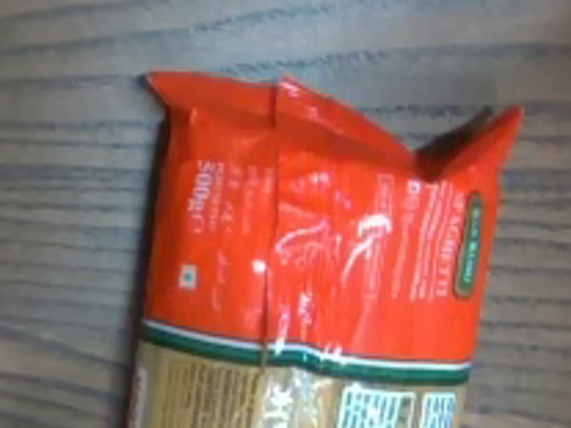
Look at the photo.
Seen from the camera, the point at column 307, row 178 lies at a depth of 21.7 cm.
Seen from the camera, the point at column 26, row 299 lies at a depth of 23.6 cm.
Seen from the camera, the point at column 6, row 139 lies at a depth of 23.4 cm.
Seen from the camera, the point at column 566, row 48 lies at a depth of 26.6 cm.
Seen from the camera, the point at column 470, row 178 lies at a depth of 22.8 cm.
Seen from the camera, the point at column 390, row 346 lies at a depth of 21.9 cm.
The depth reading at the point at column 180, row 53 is 24.3 cm.
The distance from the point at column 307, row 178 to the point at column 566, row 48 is 9.0 cm.
